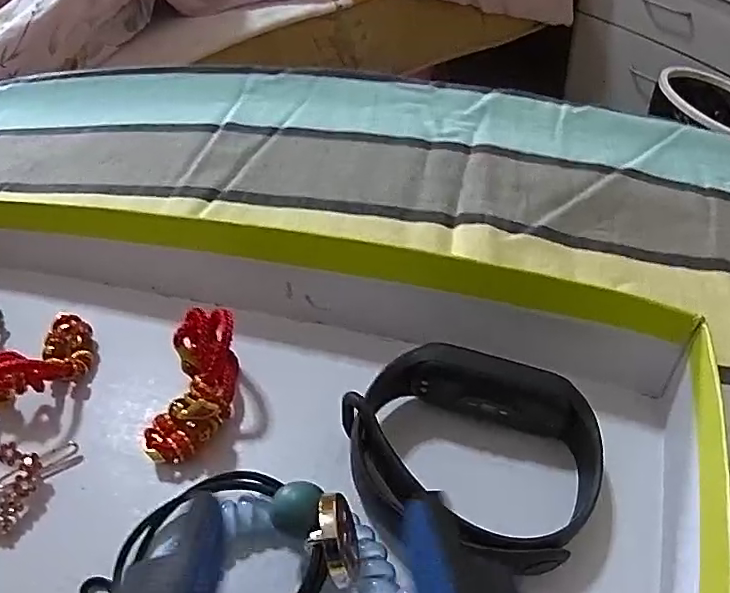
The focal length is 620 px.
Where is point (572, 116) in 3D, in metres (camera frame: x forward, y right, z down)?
(0.277, 0.100, -0.088)

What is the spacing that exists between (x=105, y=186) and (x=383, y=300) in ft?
0.489

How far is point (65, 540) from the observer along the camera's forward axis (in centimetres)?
13.5

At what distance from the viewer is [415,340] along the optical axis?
178 mm

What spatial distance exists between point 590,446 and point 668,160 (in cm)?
17.4

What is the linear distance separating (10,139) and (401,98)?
0.691 ft

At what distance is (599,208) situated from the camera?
0.231 meters

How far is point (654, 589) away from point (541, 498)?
38mm

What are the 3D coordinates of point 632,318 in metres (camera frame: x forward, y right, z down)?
(0.155, 0.072, 0.005)

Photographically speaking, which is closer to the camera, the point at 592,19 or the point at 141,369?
the point at 141,369

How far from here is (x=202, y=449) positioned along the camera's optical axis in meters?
0.156

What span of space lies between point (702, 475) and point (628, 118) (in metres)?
0.206

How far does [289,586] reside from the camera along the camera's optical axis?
0.130 m

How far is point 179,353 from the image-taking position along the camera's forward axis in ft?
0.539

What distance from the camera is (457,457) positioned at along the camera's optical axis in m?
0.154

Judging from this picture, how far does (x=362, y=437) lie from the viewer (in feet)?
0.456

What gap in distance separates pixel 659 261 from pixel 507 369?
3.93 inches

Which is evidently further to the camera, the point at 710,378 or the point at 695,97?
the point at 695,97

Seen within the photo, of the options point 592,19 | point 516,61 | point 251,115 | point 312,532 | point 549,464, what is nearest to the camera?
point 312,532

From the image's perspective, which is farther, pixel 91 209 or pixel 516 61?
pixel 516 61

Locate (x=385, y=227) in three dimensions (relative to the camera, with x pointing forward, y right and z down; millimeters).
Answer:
(224, 8, -25)

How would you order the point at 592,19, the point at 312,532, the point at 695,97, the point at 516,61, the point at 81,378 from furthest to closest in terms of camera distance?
the point at 516,61, the point at 592,19, the point at 695,97, the point at 81,378, the point at 312,532

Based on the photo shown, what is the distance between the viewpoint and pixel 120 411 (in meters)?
0.164
